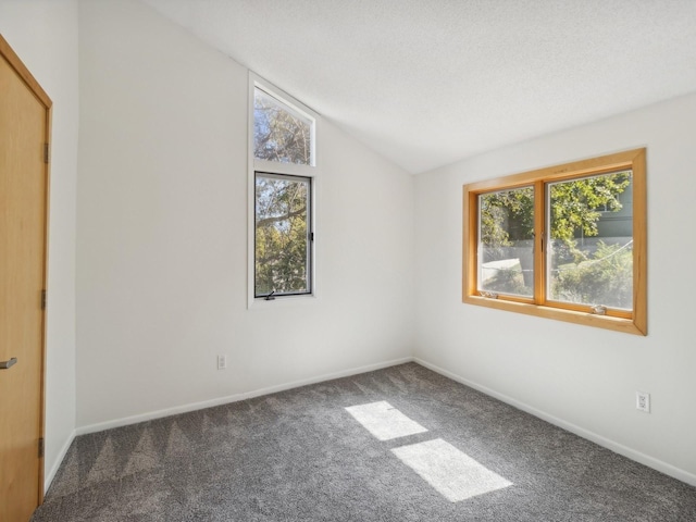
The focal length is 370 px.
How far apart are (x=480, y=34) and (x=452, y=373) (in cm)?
295

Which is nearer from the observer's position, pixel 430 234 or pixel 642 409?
pixel 642 409

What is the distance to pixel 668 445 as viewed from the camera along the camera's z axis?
2154 mm

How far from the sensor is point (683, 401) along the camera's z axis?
210 centimetres

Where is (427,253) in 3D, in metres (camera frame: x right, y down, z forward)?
(0.89, -0.08, 4.06)

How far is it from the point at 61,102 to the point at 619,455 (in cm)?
415

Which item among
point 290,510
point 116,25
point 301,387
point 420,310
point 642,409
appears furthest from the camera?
point 420,310

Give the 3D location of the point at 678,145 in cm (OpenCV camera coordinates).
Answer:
(191, -67, 212)

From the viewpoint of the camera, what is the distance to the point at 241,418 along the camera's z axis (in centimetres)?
288

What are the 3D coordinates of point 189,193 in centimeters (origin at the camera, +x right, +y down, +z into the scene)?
(-129, -56, 299)

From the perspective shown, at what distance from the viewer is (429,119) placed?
3068 mm

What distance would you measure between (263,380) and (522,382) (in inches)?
88.0

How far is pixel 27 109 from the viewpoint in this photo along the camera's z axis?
67.2 inches

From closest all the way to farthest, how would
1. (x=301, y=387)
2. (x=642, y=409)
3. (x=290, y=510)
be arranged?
(x=290, y=510) < (x=642, y=409) < (x=301, y=387)

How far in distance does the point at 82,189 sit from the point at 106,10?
4.41 feet

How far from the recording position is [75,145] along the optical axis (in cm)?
257

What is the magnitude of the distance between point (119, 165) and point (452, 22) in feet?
8.12

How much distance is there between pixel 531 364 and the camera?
295cm

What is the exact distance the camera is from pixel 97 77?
2.67 meters

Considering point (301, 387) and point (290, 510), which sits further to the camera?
point (301, 387)

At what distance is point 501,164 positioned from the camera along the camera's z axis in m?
3.18

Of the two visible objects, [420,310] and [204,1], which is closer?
[204,1]

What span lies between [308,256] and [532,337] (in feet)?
6.95
